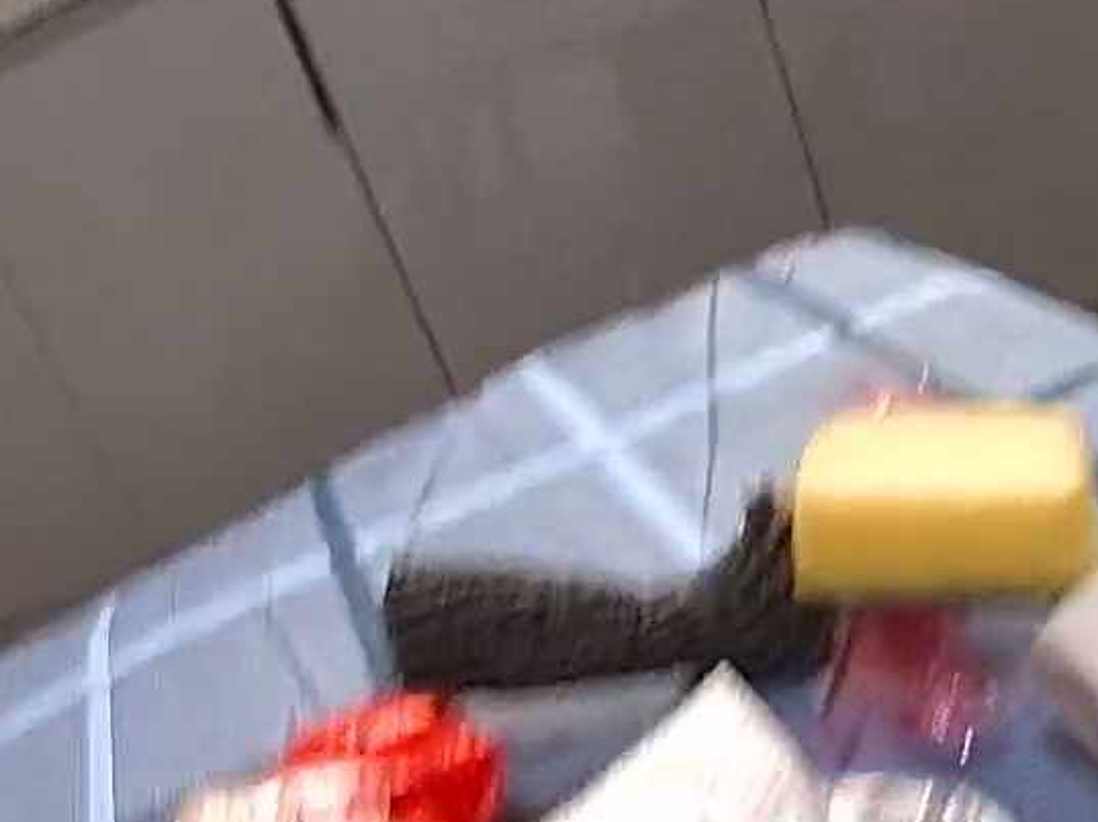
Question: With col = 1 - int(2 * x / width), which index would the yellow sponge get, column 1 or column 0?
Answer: column 0

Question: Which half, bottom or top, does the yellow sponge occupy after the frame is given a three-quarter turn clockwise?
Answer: top

